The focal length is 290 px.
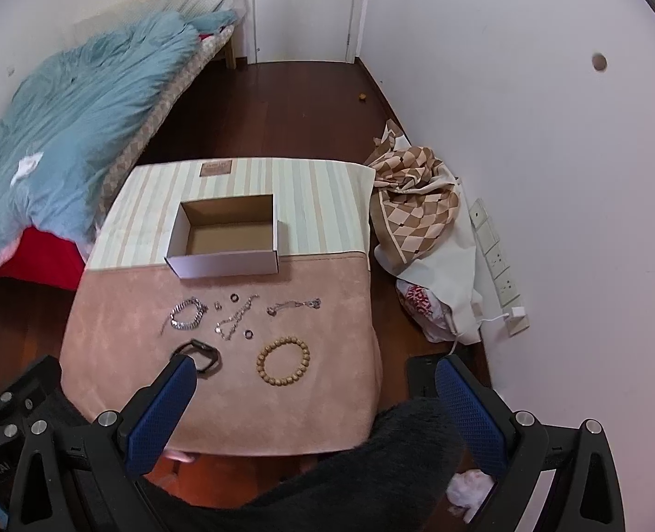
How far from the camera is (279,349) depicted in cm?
41.1

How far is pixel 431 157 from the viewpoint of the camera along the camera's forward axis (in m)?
0.952

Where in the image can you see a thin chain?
(235, 317)

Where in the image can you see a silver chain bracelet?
(186, 316)

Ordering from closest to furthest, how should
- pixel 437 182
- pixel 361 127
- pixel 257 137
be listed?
pixel 437 182
pixel 257 137
pixel 361 127

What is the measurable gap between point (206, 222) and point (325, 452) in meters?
0.446

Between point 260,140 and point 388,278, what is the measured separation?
0.968m

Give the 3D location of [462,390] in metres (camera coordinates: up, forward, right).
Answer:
(-0.043, 0.084, 0.047)

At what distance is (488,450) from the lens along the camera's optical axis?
0.062m

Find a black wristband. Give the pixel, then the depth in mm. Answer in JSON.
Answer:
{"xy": [202, 356], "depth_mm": 390}

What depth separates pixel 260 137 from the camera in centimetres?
138.1

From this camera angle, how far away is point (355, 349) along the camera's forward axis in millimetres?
422

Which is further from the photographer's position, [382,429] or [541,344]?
[541,344]

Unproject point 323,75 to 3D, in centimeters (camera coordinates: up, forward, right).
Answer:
(148.8, 188.3, -1.9)

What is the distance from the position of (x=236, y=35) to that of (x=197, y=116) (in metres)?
1.015

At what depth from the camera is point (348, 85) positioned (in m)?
1.817

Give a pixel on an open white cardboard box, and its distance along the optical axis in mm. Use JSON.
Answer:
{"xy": [225, 266], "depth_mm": 436}

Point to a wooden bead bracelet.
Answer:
[283,361]

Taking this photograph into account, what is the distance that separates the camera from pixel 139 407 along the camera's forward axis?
6.5 cm

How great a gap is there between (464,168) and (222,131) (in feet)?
4.083

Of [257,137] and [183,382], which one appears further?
[257,137]

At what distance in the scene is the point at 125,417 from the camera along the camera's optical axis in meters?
0.060
